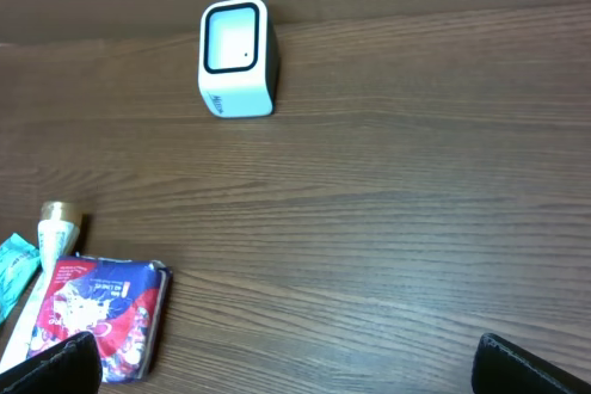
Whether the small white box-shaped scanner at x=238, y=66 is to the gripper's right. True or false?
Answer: False.
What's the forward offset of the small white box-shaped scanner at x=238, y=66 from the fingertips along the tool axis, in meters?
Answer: 0.425 meters.
